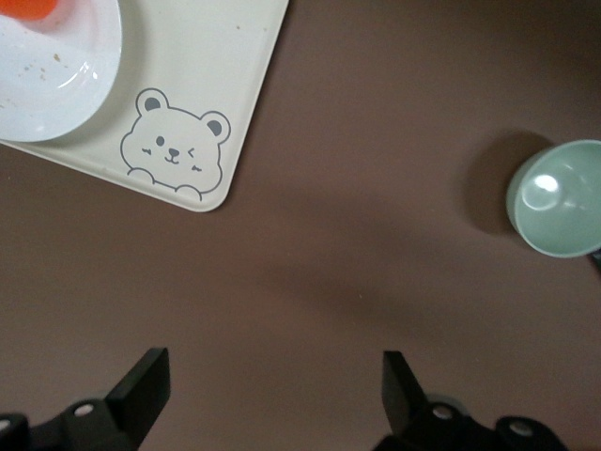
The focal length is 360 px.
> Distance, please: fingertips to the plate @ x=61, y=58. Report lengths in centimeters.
39.5 centimetres
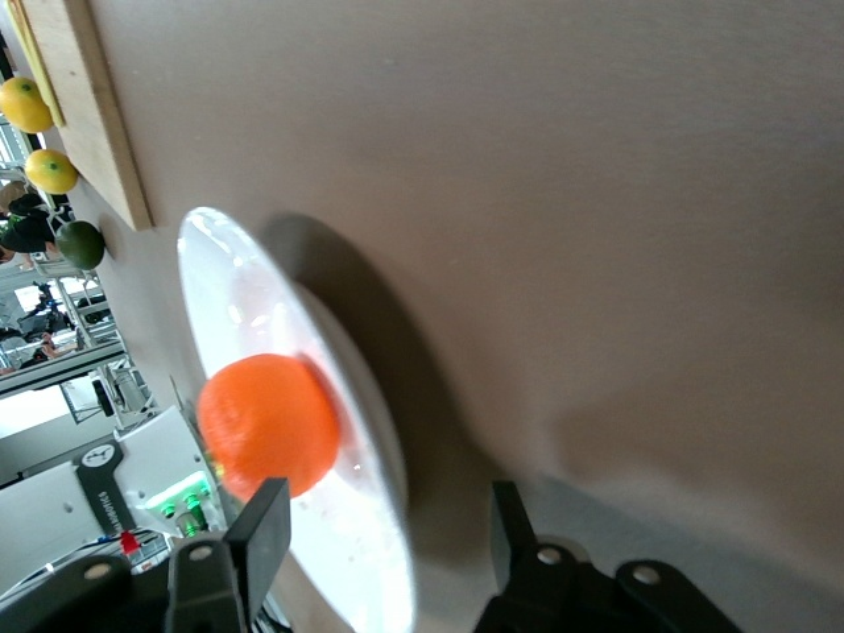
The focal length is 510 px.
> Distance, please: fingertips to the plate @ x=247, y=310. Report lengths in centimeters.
14.8 centimetres
